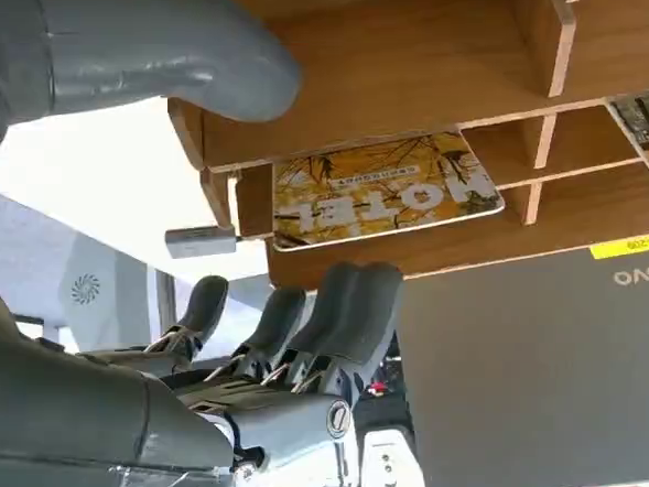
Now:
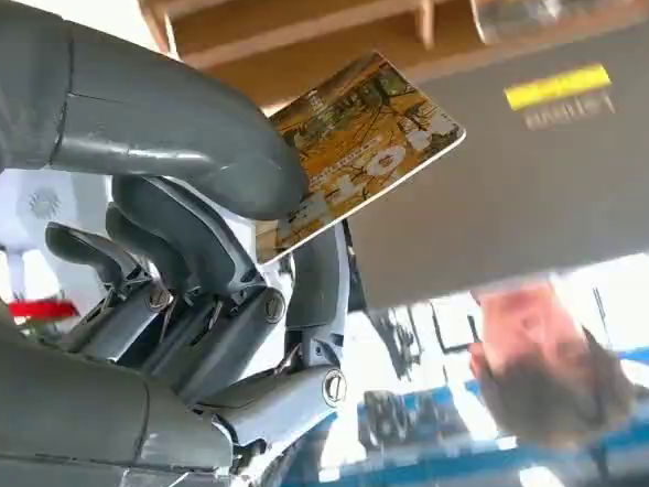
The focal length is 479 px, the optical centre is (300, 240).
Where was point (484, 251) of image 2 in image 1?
[569, 433]
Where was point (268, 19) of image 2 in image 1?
hidden
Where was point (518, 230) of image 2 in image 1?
[611, 411]
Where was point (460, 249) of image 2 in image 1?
[539, 427]
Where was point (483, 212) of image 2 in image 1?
[566, 382]
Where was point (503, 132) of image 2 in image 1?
[585, 287]
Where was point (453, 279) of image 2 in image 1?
[531, 465]
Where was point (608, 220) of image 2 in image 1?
out of view
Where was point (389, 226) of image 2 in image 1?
[452, 387]
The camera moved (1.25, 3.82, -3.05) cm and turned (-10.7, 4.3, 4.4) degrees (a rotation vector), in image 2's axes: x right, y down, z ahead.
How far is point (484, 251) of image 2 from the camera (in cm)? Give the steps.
Same point in image 1: (569, 433)
Lens distortion: small
Without the rotation = (569, 433) rotated by (10.7, -4.3, -4.4) degrees = (521, 313)
Disparity in y = 313 - 251 = 62 px
Pixels from centre = 313 - 240 = 73 px
Depth = (focal length × move down - pixels from centre × move ahead) / disparity = (479 × 3.82 - 73 × (-3.05)) / 62 = (1829.78 - (-222.65)) / 62 = 2052.43 / 62 = 33.1 cm
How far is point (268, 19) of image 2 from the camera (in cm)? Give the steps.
Same point in image 1: hidden, so can't triangulate
Estimated depth ≈ 18.3 cm
